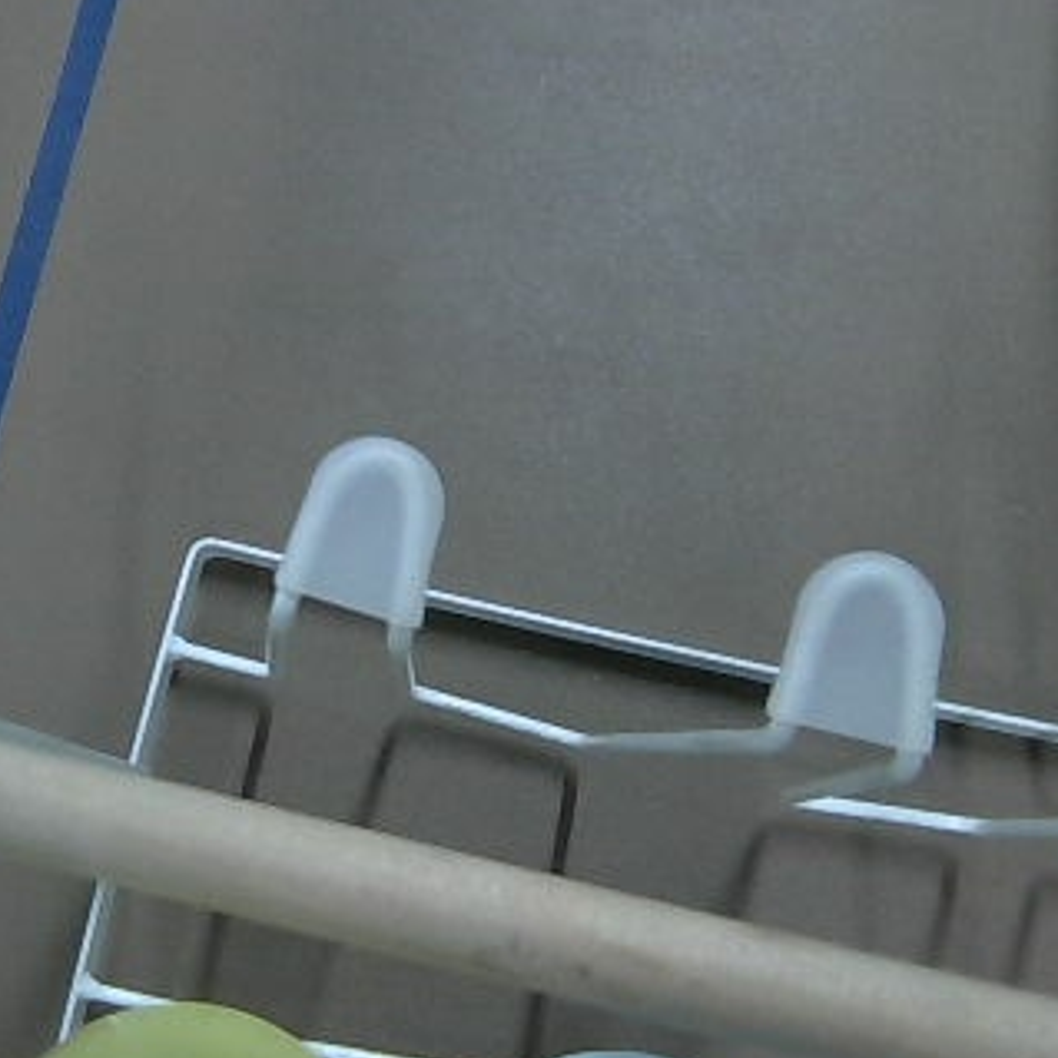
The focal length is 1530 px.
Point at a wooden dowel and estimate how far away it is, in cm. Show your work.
Position in the image: (24, 800)
Endpoints: (629, 1012), (656, 902)
Apparent size = √((656 - 629)² + (1012 - 902)²) = 113 px
Real size ≈ 1.3 cm
Distance from the camera = focal length × real size / apparent size = 1530 × 1.3 / 113 = 17.6 cm
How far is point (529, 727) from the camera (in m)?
0.354
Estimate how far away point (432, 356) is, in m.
0.383
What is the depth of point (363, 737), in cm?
35.8
